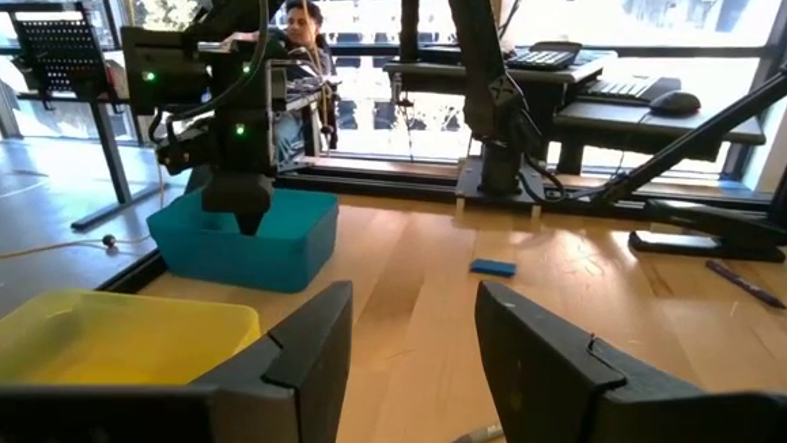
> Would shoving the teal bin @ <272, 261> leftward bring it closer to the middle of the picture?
no
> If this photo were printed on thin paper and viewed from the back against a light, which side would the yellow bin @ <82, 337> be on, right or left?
right
